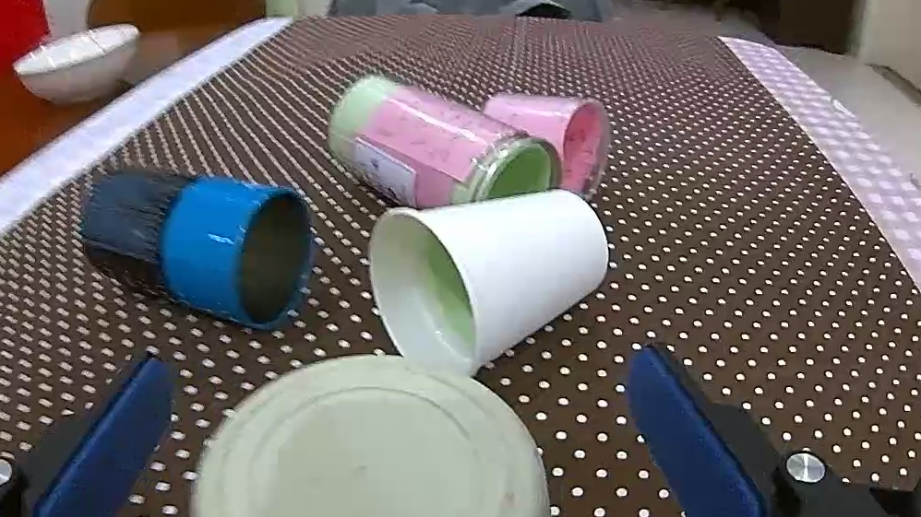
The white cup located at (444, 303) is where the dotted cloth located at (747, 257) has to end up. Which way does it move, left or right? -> left
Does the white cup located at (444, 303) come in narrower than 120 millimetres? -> yes
